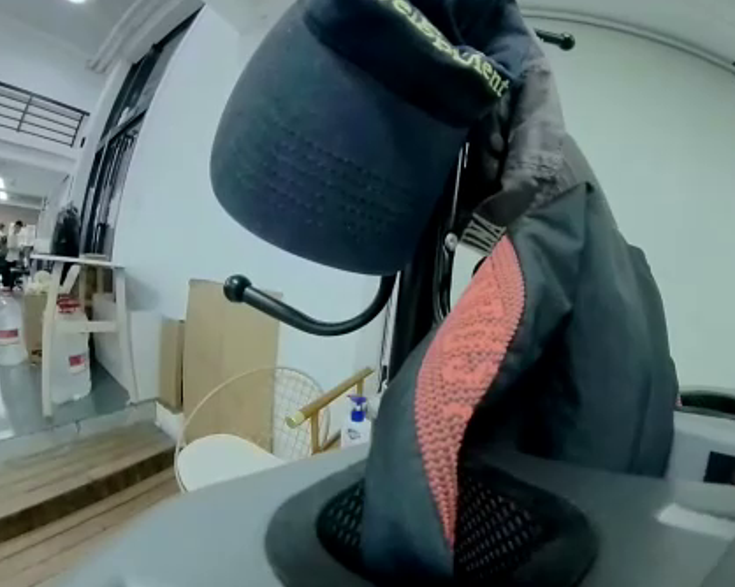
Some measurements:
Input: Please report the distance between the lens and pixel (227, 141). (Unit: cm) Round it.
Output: 10 centimeters.
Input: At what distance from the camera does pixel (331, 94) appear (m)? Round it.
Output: About 0.09 meters.
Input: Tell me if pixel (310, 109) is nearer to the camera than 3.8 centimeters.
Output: No.
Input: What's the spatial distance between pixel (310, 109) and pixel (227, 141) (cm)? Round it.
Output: roughly 4 centimeters
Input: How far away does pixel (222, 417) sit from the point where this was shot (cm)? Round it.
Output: 115 centimeters or so.
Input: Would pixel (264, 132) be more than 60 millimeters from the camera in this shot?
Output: Yes.
